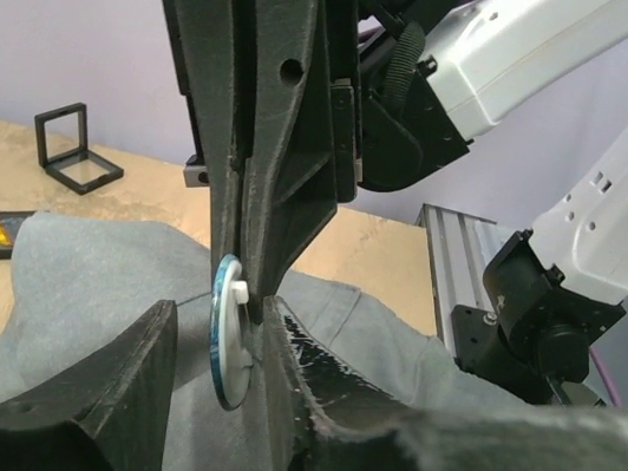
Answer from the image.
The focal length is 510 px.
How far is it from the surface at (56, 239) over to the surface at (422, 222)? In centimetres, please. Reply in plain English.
The vector from the surface at (56, 239) to the surface at (422, 222) has a length of 56.2cm.

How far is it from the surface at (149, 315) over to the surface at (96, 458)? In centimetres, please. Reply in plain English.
The vector from the surface at (149, 315) to the surface at (96, 458) has a length of 5.7cm.

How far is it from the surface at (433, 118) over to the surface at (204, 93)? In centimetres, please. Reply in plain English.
The vector from the surface at (433, 118) to the surface at (204, 93) has a length of 15.3cm.

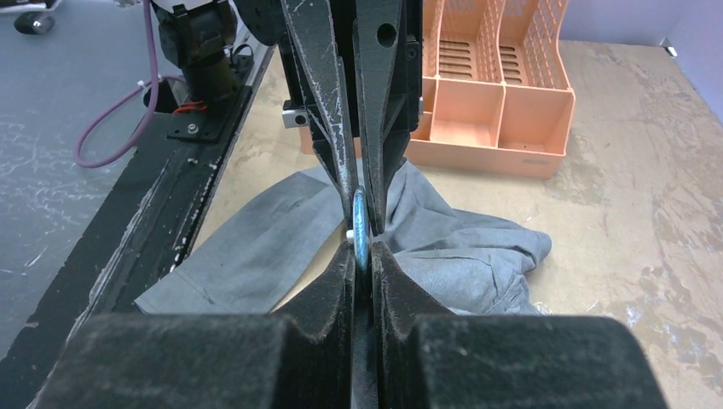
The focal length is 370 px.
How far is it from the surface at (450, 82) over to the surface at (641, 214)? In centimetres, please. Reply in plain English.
The vector from the surface at (450, 82) to the surface at (641, 214) has a length of 28.1cm.

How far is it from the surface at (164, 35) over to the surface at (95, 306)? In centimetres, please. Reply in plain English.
The vector from the surface at (164, 35) to the surface at (95, 306) has a length of 30.7cm.

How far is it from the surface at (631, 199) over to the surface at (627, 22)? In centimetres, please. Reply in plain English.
The vector from the surface at (631, 199) to the surface at (627, 22) has a length of 45.2cm.

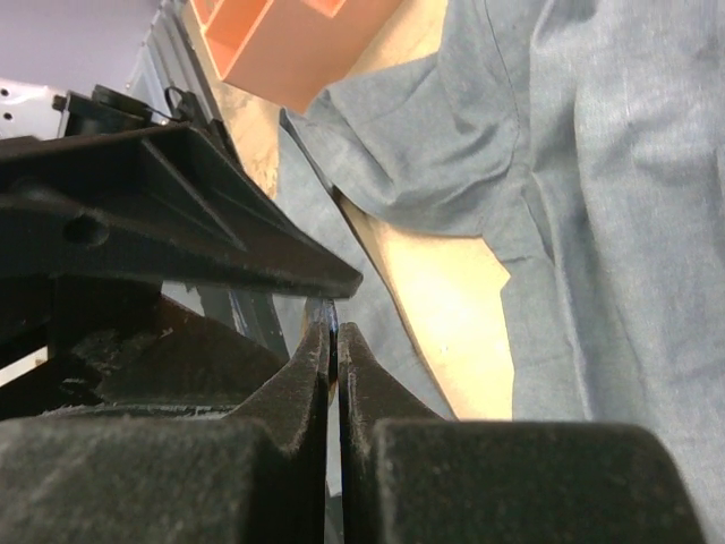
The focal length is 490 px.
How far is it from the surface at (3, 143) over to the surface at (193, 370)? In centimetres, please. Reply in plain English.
The vector from the surface at (3, 143) to the surface at (193, 370) has a length of 8.9cm.

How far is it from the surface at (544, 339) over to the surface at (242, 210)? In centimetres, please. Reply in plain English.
The vector from the surface at (544, 339) to the surface at (242, 210) has a length of 17.9cm.

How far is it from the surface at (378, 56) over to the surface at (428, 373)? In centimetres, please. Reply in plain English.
The vector from the surface at (378, 56) to the surface at (428, 373) has a length of 23.9cm.

